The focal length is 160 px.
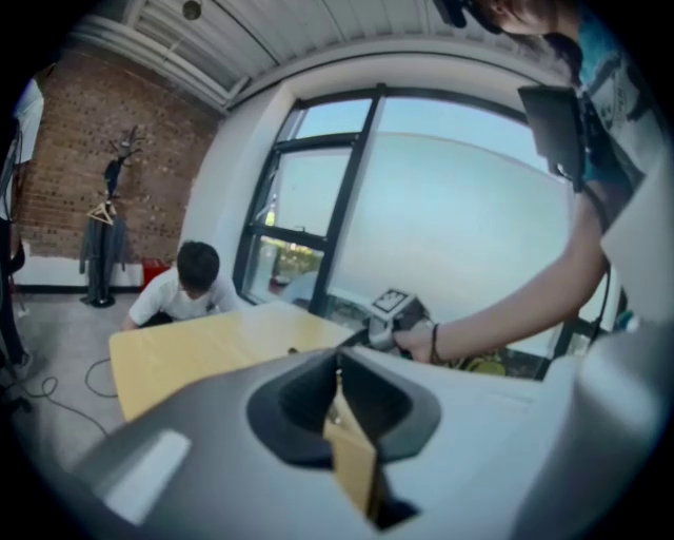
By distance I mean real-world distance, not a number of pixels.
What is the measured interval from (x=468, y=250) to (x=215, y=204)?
2013 millimetres

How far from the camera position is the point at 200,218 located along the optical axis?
4.246 ft

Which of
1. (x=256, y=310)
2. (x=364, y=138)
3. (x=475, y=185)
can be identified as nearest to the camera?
(x=256, y=310)

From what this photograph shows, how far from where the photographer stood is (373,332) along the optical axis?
0.22 meters

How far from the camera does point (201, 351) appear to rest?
262 mm

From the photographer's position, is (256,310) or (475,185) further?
(475,185)

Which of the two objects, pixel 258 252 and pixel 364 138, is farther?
pixel 258 252

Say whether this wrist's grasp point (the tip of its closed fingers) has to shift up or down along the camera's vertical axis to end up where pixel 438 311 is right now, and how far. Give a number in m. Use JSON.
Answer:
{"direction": "down", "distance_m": 0.196}

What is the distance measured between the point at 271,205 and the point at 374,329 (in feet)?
5.34

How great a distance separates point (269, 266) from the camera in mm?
1550

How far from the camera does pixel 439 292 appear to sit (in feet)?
2.83

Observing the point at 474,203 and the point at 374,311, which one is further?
the point at 474,203

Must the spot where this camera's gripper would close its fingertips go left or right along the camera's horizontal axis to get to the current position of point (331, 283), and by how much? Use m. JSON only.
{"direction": "left", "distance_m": 0.058}

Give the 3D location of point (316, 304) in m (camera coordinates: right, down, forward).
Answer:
(-0.146, 0.222, 1.028)

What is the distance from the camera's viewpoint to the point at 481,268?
767mm

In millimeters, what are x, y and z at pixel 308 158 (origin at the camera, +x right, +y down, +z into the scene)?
(-288, -1054, 1299)

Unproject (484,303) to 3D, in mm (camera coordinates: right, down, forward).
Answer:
(885, 197, 751)

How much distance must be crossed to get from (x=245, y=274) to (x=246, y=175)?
96.4 centimetres

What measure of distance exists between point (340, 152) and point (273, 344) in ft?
4.67

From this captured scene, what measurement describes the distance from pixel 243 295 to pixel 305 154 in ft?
4.93

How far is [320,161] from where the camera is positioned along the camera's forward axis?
1250mm

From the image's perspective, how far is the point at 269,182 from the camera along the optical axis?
140.5 cm

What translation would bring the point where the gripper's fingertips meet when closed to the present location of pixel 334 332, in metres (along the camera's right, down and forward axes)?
(-0.023, 0.171, 0.443)

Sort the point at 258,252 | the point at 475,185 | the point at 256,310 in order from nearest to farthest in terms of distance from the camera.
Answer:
the point at 256,310, the point at 475,185, the point at 258,252

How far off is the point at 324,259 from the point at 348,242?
215mm

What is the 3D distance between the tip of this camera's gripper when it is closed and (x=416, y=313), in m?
0.18

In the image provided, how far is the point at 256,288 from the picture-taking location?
5.223 feet
